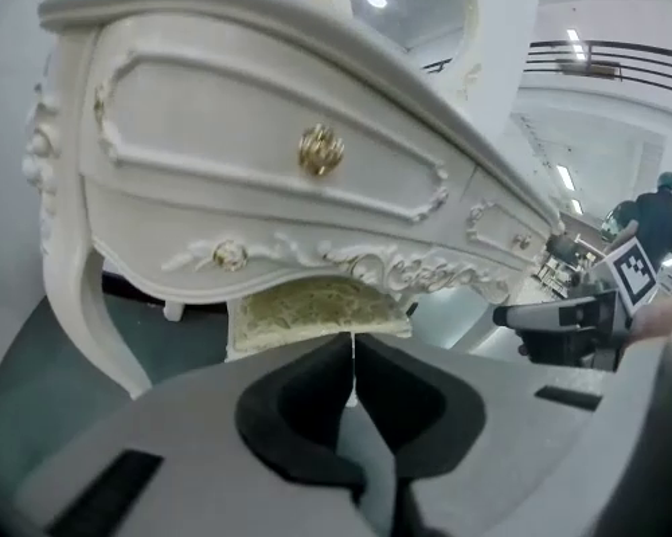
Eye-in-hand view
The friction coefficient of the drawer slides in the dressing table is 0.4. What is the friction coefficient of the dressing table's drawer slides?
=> It is 0.4.
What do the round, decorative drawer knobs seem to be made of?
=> They seem to be made of gold-coloured metal.
Camera distance of point [438, 144]? Report lengths in meters.
=> 0.169 m
I want to know how far the drawers at [222, 140] is from the camera. Report lengths in meters.
=> 0.113 m
How far away from the viewer does point [307, 232] sit? Report lengths in meters.
=> 0.186 m
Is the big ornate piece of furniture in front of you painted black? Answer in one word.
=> White
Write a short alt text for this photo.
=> A robot gripper's view of an ornate dressing table with a padded seat tucked beneath it.
